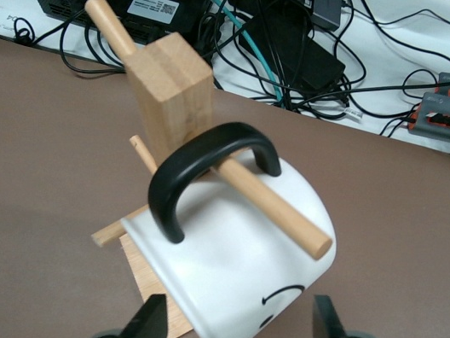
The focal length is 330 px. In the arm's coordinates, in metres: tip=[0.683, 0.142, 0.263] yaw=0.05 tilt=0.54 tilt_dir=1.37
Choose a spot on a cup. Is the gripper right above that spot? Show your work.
Cup: at (241, 259)
Going straight down, the gripper lands at: (239, 319)
Gap right in the image ≈ -0.002 m
Gap up in the image ≈ 0.023 m
Image right, in the arm's axes = (cos(yaw), sin(yaw)) = (cos(0.05), sin(0.05)) = (0.999, 0.050)
Image up, in the arm's axes = (-sin(yaw), cos(yaw)) = (-0.050, 0.999)
Move = gap right × image right + gap up × image up = -0.002 × (0.999, 0.050) + 0.023 × (-0.050, 0.999) = (-0.003, 0.023) m
Goal = tip + move = (0.683, 0.142) + (-0.003, 0.023) = (0.680, 0.165) m
Distance to move = √((-0.003)² + 0.023²) = 0.023 m
Lined up (within 0.02 m)? 0.023 ≥ 0.02, so no
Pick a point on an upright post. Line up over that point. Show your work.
Upright post: at (168, 84)
Going straight down, the gripper lands at: (239, 319)
Gap right in the image ≈ -0.033 m
Gap up in the image ≈ 0.077 m
Image right, in the arm's axes = (cos(yaw), sin(yaw)) = (cos(0.05), sin(0.05)) = (0.999, 0.050)
Image up, in the arm's axes = (-sin(yaw), cos(yaw)) = (-0.050, 0.999)
Move = gap right × image right + gap up × image up = -0.033 × (0.999, 0.050) + 0.077 × (-0.050, 0.999) = (-0.037, 0.075) m
Goal = tip + move = (0.683, 0.142) + (-0.037, 0.075) = (0.646, 0.217) m
Distance to move = √((-0.037)² + 0.075²) = 0.084 m
Lined up before moving (within 0.02 m)? 0.084 ≥ 0.02, so no
